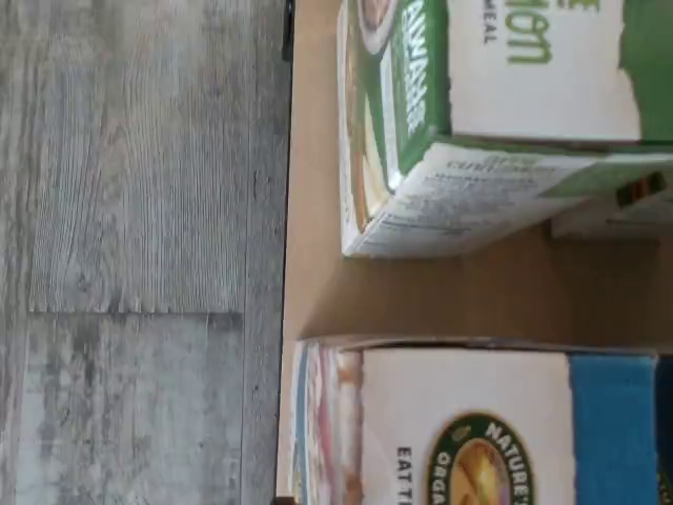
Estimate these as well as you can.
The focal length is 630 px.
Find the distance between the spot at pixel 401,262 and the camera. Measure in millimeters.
331 mm from the camera.
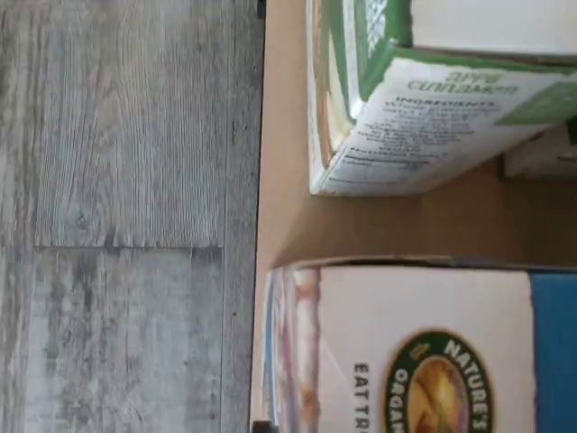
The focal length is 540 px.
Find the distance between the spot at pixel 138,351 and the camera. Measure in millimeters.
377 mm from the camera.
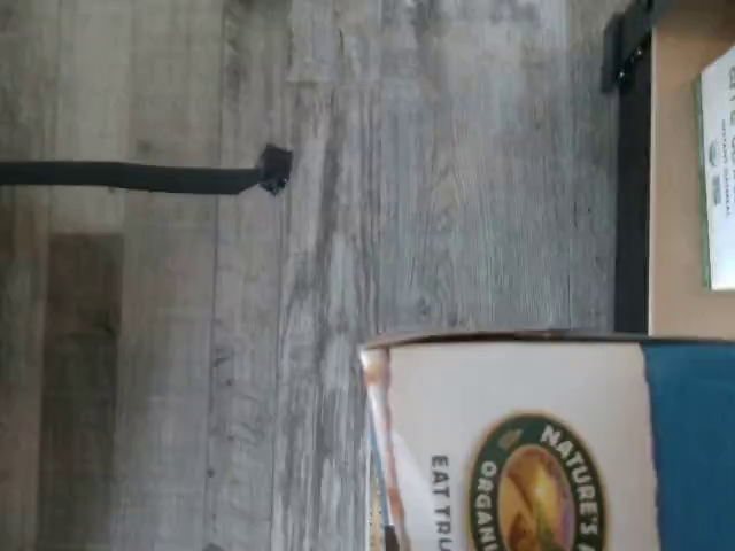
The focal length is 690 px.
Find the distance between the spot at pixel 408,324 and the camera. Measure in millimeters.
480 mm from the camera.
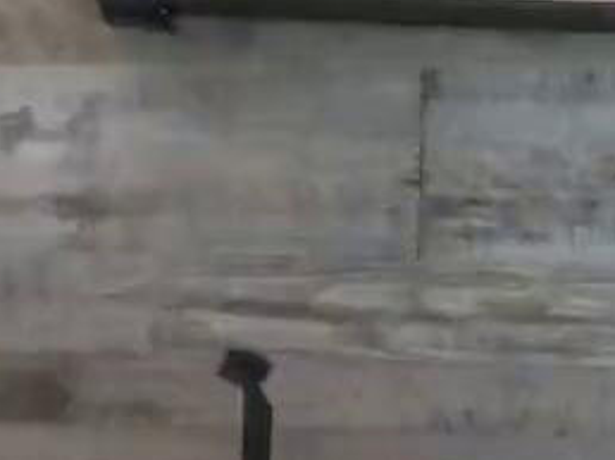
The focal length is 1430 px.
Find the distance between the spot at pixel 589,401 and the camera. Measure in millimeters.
935 mm from the camera.
